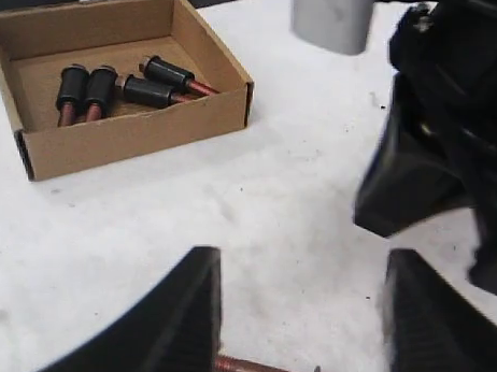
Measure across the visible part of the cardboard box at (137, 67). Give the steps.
Real size ≈ 15.4 cm
Endpoints: (3, 101), (225, 45)
Apparent size = √((225 − 3)² + (101 − 45)²) = 229 px
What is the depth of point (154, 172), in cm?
35.0
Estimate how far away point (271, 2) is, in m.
0.57
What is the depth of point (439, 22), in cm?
18.8
